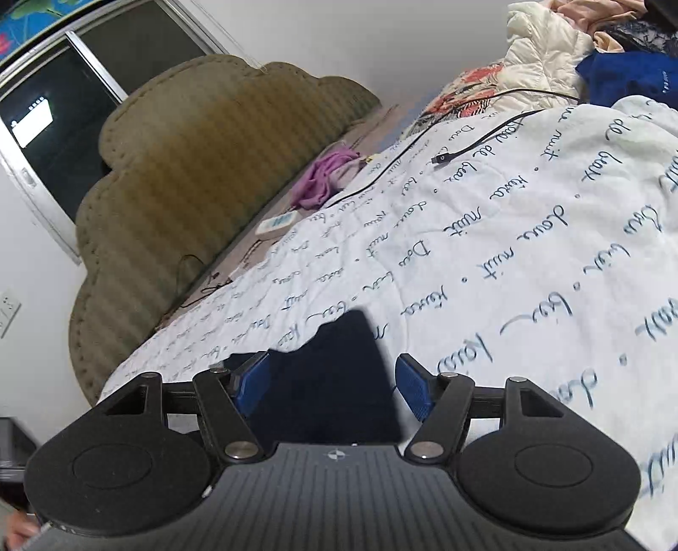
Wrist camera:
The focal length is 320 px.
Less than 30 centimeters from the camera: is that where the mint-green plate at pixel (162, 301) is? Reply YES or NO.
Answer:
I can't spot any mint-green plate.
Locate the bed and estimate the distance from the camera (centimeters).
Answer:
(508, 275), 21 centimeters
